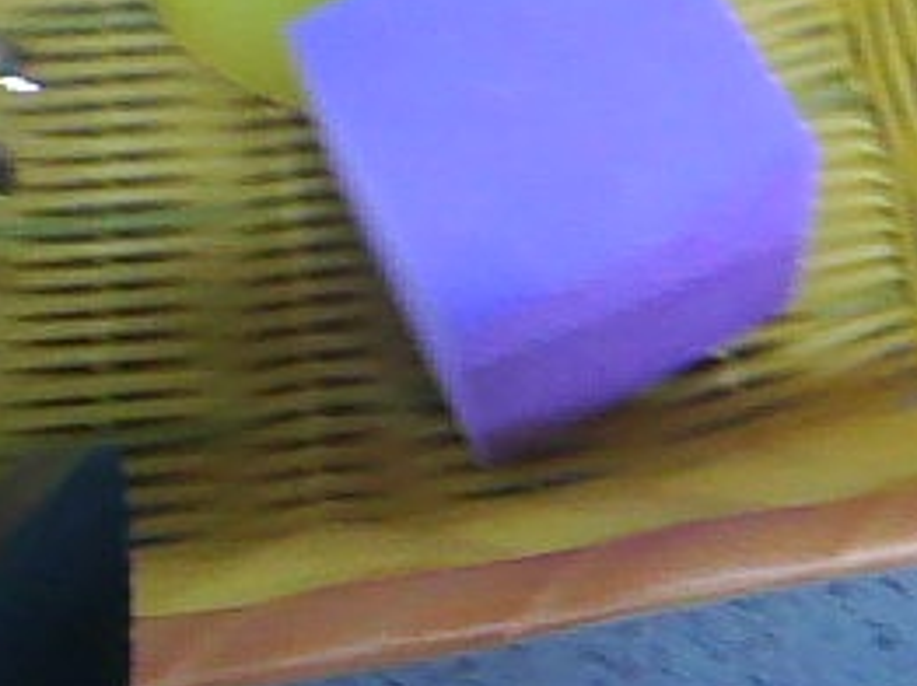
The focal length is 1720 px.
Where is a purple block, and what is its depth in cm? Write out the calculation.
Location: (572, 152)
Edges: (376, 252), (759, 56)
Apparent span = √((759 - 376)² + (252 - 56)²) = 430 px
Actual span ≈ 6.2 cm
Distance from the camera = focal length × actual span / apparent span = 1720 × 6.2 / 430 = 24.8 cm
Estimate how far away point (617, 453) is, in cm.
28.5
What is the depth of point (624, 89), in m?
0.250
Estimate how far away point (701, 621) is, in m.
0.286
